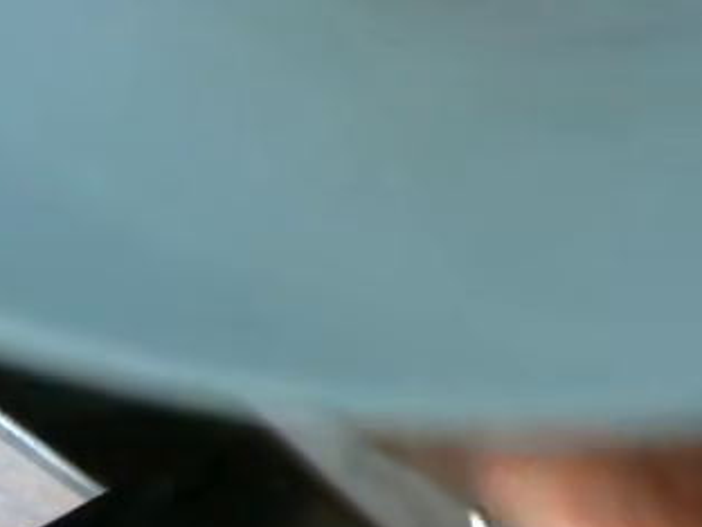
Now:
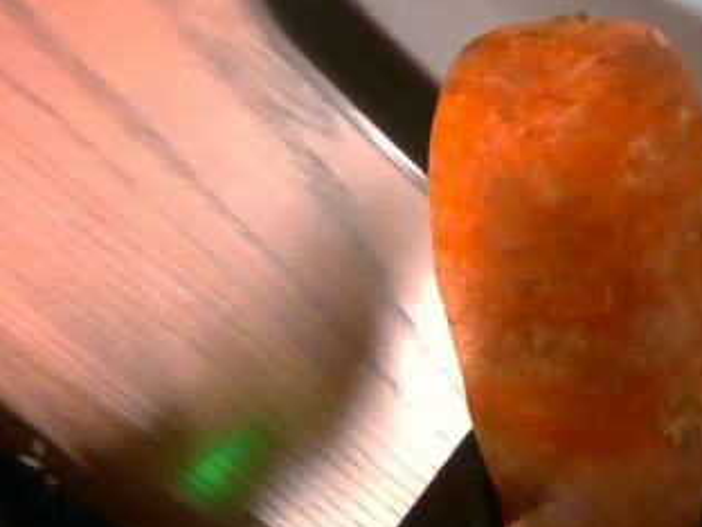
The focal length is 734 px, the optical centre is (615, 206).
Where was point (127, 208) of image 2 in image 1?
out of view
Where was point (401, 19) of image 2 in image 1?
out of view
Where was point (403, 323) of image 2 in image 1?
out of view
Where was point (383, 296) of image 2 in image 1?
out of view
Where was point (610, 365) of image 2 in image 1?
moved
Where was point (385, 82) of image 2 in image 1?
out of view
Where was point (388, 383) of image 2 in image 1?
out of view
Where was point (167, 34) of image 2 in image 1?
out of view
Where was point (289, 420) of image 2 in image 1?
out of view
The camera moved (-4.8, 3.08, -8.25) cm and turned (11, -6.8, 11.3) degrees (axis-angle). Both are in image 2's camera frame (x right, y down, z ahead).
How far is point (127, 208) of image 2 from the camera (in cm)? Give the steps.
Match in image 1: out of view, so can't triangulate
Depth by eye ≈ 19.7 cm
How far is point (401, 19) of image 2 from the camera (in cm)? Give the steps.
Match in image 1: out of view, so can't triangulate
Depth by eye ≈ 16.6 cm
